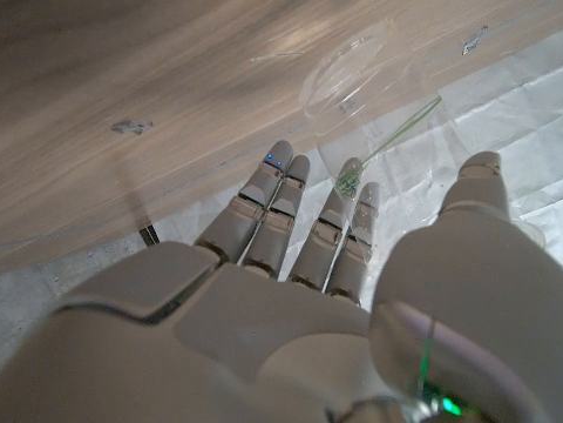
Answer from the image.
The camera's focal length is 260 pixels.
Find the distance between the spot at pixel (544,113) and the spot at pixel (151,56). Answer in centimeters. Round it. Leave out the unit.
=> 73
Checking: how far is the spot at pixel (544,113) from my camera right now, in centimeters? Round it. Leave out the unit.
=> 49
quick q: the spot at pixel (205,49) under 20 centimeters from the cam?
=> yes
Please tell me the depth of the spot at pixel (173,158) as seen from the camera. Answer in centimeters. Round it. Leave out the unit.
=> 28
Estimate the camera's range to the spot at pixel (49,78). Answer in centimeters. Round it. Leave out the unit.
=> 12
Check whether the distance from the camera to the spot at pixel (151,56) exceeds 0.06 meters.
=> yes
